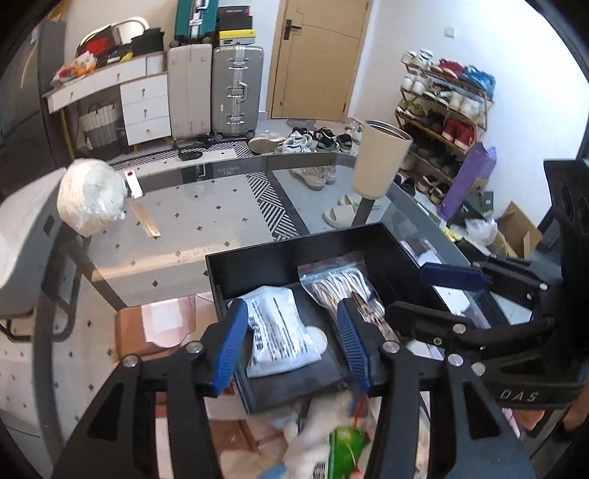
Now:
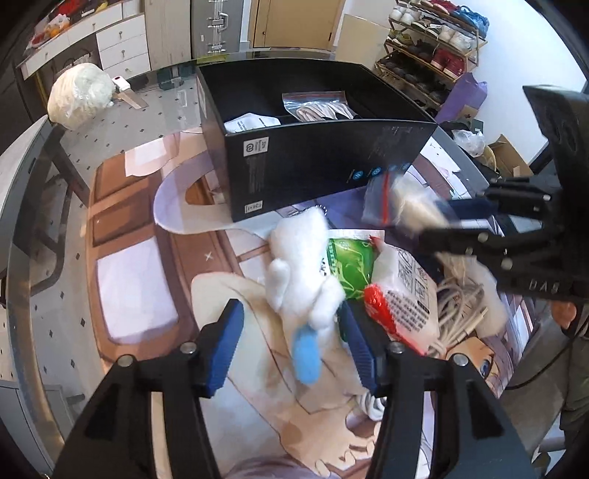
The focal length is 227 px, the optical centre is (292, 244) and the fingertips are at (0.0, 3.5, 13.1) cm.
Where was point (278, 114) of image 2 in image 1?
[293, 281]
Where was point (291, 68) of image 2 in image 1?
[307, 238]
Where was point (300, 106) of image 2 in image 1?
[316, 280]
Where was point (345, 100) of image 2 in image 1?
[362, 262]
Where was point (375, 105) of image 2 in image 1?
[391, 266]
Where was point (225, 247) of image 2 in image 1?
[246, 432]
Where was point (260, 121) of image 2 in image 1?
[275, 303]
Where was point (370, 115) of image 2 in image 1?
[386, 280]
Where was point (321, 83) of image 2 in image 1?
[339, 248]
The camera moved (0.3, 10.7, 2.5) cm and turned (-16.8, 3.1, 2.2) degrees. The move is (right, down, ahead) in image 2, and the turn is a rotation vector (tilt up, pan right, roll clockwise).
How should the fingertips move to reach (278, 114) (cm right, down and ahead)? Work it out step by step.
In image 1: (293, 281)
Lens distortion: too large to triangulate
Depth by eye ≈ 21.0 cm
Right of the camera ≈ -1.5 cm
Down from the camera ≈ -13.8 cm
From the fingertips = (right, down, depth) − fingertips = (-1.5, -13.8, 21.0) − (0.0, 3.5, 13.1) = (-1.5, -17.3, 7.9) cm
Between the fingers? no
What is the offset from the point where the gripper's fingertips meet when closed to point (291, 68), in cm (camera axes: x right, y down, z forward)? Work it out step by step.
In image 1: (307, 238)
Lens distortion: too large to triangulate
Depth by eye ≈ 16.4 cm
Right of the camera ≈ -0.2 cm
Down from the camera ≈ -16.4 cm
From the fingertips = (right, down, depth) − fingertips = (-0.2, -16.4, 16.4) − (0.0, 3.5, 13.1) = (-0.2, -19.9, 3.3) cm
Between the fingers? no
